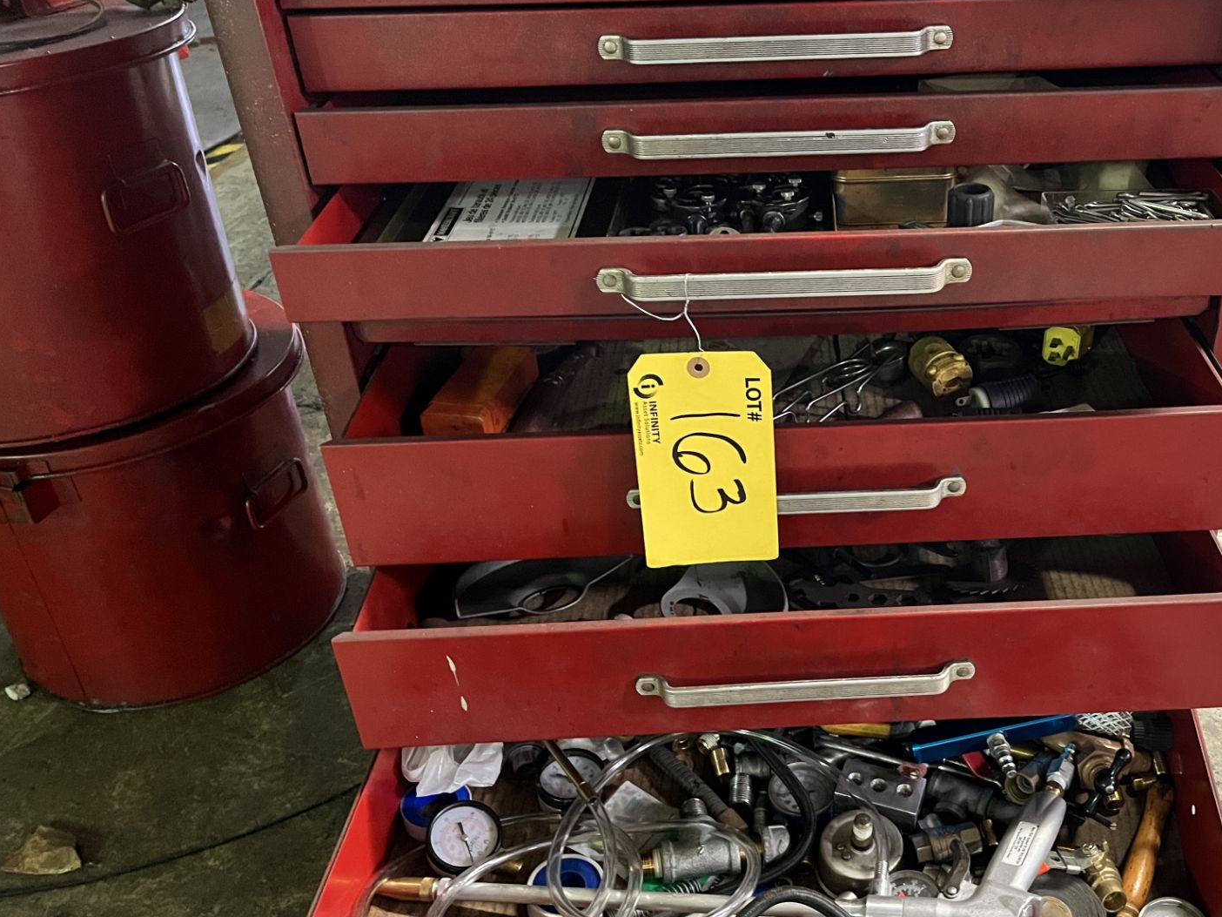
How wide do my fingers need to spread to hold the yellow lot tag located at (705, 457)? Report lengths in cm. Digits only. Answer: 7.8
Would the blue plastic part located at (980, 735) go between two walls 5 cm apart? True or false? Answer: true
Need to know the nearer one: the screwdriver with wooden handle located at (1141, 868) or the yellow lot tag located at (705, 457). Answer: yellow lot tag
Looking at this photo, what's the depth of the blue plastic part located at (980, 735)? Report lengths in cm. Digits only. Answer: 121.6
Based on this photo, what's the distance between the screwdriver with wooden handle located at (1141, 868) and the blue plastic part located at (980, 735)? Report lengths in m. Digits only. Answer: 0.150
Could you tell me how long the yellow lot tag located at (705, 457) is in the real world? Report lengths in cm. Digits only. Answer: 11.9
